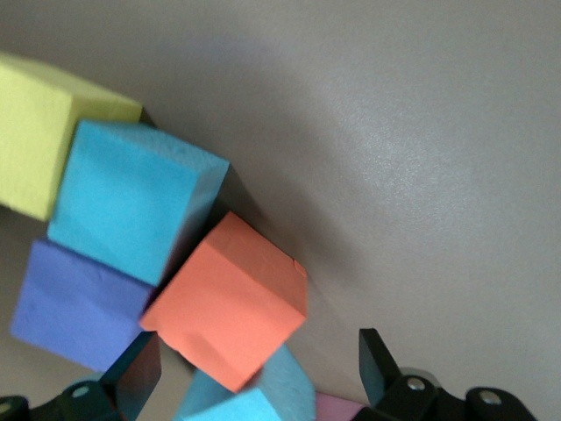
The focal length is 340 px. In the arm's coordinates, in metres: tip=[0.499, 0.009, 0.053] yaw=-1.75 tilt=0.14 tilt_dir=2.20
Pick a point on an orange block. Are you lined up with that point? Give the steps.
Orange block: at (232, 304)
Spot straight below the gripper: (260, 333)
Offset right in the picture ≈ -0.013 m
Offset up in the picture ≈ 0.015 m
Picture right, in the arm's axes = (cos(yaw), sin(yaw)) = (cos(-1.75), sin(-1.75)) = (-0.178, -0.984)
Picture up, in the arm's axes = (-sin(yaw), cos(yaw)) = (0.984, -0.178)
Move = offset right · picture right + offset up · picture up = -0.013 · (-0.178, -0.984) + 0.015 · (0.984, -0.178) = (0.017, 0.010) m
Goal = tip + move = (0.499, 0.009) + (0.017, 0.010) = (0.516, 0.019) m
Distance to move = √(0.017² + 0.010²) = 0.01972 m
Lined up (within 0.02 m)? 0.01972 < 0.02, so yes
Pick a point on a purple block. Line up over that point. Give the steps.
Purple block: at (79, 310)
Spot straight below the gripper: (260, 333)
Offset right in the picture ≈ -0.093 m
Offset up in the picture ≈ 0.009 m
Picture right, in the arm's axes = (cos(yaw), sin(yaw)) = (cos(-1.75), sin(-1.75)) = (-0.178, -0.984)
Picture up, in the arm's axes = (-sin(yaw), cos(yaw)) = (0.984, -0.178)
Move = offset right · picture right + offset up · picture up = -0.093 · (-0.178, -0.984) + 0.009 · (0.984, -0.178) = (0.025, 0.090) m
Goal = tip + move = (0.499, 0.009) + (0.025, 0.090) = (0.524, 0.099) m
Distance to move = √(0.025² + 0.090²) = 0.093 m
Lined up before the move (within 0.02 m)? 0.093 ≥ 0.02, so no
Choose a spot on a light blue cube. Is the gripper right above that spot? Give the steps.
Light blue cube: at (138, 188)
Spot straight below the gripper: (260, 333)
Offset right in the picture ≈ -0.054 m
Offset up in the picture ≈ 0.072 m
Picture right, in the arm's axes = (cos(yaw), sin(yaw)) = (cos(-1.75), sin(-1.75)) = (-0.178, -0.984)
Picture up, in the arm's axes = (-sin(yaw), cos(yaw)) = (0.984, -0.178)
Move = offset right · picture right + offset up · picture up = -0.054 · (-0.178, -0.984) + 0.072 · (0.984, -0.178) = (0.080, 0.040) m
Goal = tip + move = (0.499, 0.009) + (0.080, 0.040) = (0.579, 0.049) m
Distance to move = √(0.080² + 0.040²) = 0.089 m
Lined up (within 0.02 m)? 0.089 ≥ 0.02, so no
